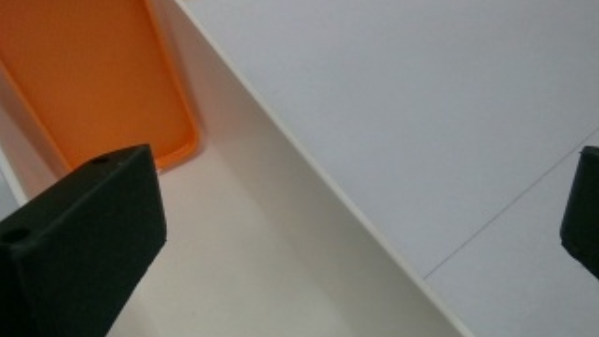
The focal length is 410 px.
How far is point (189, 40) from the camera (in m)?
0.204
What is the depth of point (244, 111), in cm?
18.9
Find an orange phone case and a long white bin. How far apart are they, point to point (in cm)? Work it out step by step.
Orange phone case: at (62, 21), depth ≈ 19.4 cm
Long white bin: at (279, 324), depth ≈ 21.3 cm
Difference across the image ≈ 18.3 cm
Depth difference = 21.3 - 19.4 = 1.9 cm
Straight-line distance = √(difference across the image² + depth difference²) = √(18.3² + 1.9²) = 18.4 cm
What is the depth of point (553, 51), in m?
0.366
